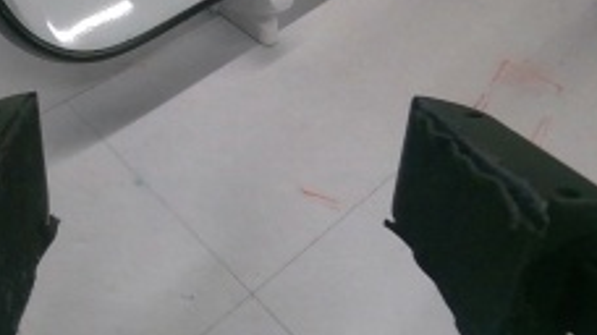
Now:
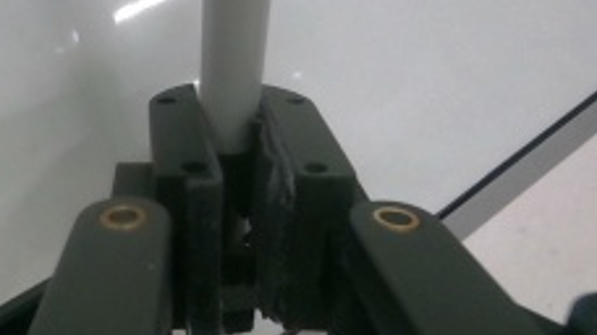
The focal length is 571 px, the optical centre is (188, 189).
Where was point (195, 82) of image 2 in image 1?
out of view
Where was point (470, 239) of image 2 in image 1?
out of view
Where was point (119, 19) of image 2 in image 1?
out of view
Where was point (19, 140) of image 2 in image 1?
out of view
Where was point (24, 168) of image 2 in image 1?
out of view
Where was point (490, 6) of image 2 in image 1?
out of view
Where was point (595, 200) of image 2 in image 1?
out of view
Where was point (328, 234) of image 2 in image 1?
on the gripper
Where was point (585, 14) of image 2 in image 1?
out of view
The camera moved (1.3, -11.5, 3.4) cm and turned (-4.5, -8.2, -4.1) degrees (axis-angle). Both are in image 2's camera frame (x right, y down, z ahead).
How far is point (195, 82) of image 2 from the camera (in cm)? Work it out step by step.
Match in image 1: out of view, so can't triangulate
Estimated depth: about 11.5 cm
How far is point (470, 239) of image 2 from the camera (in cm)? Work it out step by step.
Match in image 1: out of view, so can't triangulate
Estimated depth: about 19.4 cm
